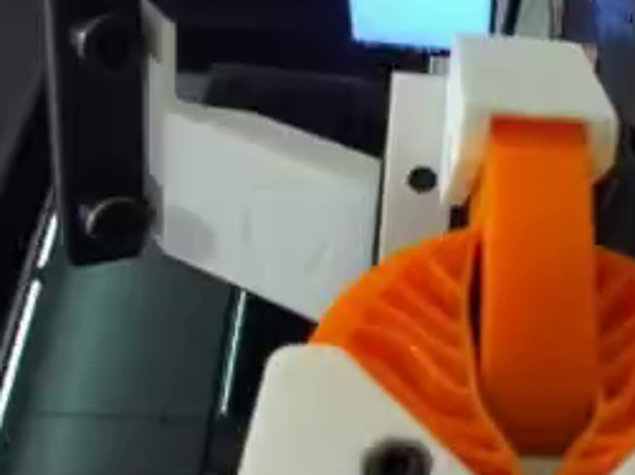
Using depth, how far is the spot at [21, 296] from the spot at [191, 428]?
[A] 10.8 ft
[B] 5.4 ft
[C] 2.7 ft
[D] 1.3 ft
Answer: C
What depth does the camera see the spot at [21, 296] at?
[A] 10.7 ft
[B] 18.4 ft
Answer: A
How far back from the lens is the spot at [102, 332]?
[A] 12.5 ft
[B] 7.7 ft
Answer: A
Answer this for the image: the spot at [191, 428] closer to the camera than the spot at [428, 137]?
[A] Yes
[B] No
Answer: B
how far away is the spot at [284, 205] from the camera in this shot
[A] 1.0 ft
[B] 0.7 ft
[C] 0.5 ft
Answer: A
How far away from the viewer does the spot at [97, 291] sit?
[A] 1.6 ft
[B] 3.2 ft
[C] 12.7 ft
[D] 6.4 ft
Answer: C
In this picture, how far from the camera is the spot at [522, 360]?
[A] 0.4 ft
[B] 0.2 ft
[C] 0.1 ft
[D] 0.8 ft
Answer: A
